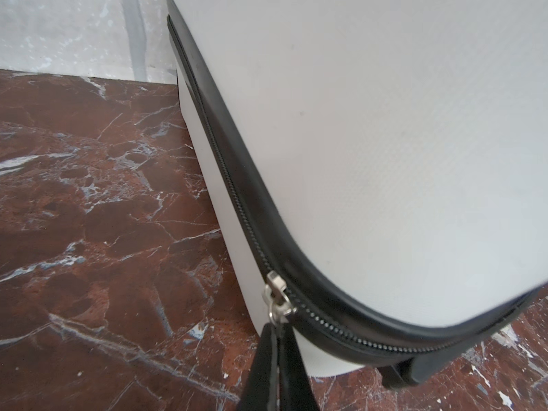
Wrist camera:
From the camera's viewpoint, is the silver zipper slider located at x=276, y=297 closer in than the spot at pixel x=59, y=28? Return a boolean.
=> true
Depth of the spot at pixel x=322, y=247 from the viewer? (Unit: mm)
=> 70 mm
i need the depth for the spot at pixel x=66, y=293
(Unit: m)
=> 0.162 m
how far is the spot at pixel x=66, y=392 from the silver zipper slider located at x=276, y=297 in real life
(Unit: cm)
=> 14.2 cm
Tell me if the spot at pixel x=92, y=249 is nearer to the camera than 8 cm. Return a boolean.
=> false
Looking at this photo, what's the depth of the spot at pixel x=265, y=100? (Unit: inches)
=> 3.1 in
